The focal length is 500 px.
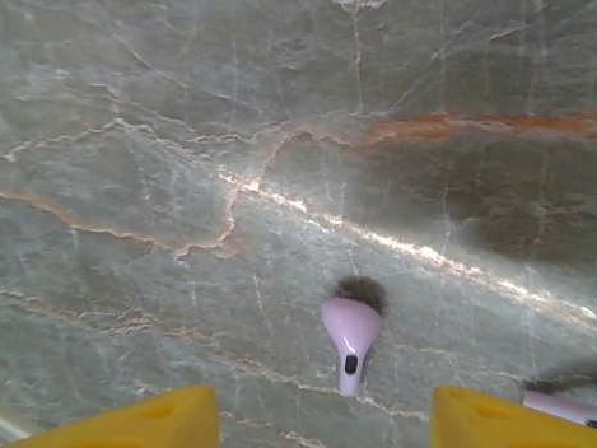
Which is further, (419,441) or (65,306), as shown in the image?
(65,306)

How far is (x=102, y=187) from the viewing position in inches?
6.21

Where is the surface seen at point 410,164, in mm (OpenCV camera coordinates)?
(27, -14, 119)

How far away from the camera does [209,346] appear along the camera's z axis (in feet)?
0.543

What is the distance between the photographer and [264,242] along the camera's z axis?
142 millimetres

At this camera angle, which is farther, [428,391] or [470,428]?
[428,391]

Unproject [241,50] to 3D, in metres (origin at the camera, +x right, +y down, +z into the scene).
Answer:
(-0.014, -0.043, 0.124)

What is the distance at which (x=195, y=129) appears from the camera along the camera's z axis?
13.7 centimetres

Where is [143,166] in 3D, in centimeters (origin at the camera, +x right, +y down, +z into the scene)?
(-4.6, -1.7, 14.8)

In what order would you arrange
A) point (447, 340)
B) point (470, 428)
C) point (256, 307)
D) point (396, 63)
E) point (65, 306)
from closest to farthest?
1. point (470, 428)
2. point (396, 63)
3. point (447, 340)
4. point (256, 307)
5. point (65, 306)

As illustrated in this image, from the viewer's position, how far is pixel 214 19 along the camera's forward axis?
124 mm

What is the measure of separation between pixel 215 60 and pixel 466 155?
0.067 metres

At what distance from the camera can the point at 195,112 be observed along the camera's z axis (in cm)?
13.5

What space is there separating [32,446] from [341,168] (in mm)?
86

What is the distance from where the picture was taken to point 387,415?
0.487 ft

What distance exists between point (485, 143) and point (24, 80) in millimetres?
135

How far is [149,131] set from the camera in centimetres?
14.3

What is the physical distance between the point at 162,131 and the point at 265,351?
0.241 feet

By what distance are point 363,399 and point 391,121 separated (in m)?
0.084

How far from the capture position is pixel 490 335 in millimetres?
127

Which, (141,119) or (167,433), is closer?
(167,433)

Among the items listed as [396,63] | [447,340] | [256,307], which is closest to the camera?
[396,63]
